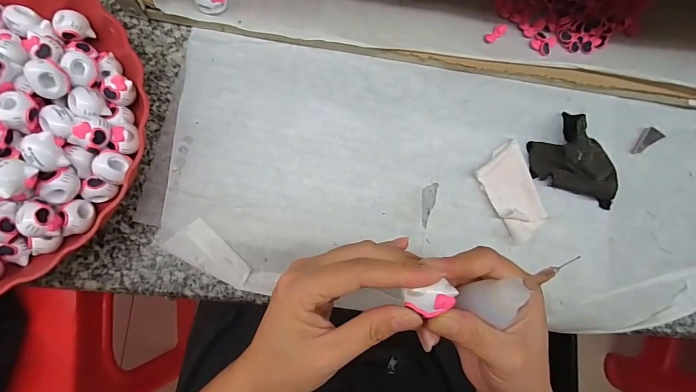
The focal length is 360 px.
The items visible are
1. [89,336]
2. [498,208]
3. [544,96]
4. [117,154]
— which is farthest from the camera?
[89,336]

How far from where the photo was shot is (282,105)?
1.020ft

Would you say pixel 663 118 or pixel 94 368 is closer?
pixel 663 118

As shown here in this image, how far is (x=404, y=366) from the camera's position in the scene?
35.7cm

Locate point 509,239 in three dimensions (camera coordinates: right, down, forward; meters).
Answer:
(0.143, 0.038, 0.318)

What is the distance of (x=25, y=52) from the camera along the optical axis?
0.827 feet

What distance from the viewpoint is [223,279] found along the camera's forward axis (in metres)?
0.28

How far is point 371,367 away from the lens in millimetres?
360

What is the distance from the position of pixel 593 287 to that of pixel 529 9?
0.26m

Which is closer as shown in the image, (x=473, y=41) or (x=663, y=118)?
(x=473, y=41)

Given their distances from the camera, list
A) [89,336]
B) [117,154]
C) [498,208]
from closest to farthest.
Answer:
[117,154] → [498,208] → [89,336]

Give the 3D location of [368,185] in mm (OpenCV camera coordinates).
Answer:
(17, -9, 308)

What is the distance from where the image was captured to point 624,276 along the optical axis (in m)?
0.33

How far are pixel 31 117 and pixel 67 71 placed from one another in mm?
40

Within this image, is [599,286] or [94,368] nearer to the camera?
[599,286]

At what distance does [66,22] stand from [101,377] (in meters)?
0.53

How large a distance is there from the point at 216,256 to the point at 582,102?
36.8cm

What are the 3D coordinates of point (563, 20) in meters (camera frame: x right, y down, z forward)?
(0.201, -0.165, 0.335)

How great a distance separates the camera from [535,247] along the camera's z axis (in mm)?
324

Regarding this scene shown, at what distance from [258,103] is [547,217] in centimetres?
27.6

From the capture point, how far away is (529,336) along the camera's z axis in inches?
7.90

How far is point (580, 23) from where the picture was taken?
33.3 cm

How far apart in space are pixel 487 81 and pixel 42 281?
405 mm
